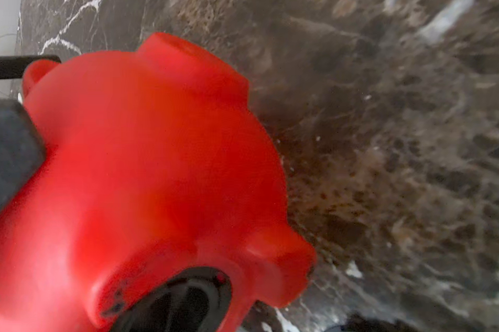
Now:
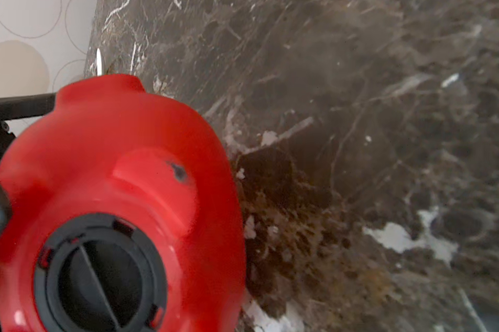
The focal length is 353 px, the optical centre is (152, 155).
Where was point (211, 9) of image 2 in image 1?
hidden
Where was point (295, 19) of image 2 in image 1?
hidden
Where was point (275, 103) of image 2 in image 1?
hidden
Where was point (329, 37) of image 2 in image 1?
hidden
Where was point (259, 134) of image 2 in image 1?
hidden
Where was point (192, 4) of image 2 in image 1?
hidden
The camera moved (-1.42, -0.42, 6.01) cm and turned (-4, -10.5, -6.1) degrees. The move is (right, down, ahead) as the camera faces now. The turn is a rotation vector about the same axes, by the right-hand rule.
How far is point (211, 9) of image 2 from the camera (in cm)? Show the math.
Match in image 1: hidden, so can't triangulate
Depth ≈ 21.9 cm
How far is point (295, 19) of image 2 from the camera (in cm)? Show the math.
Match in image 1: hidden, so can't triangulate
Depth ≈ 15.3 cm
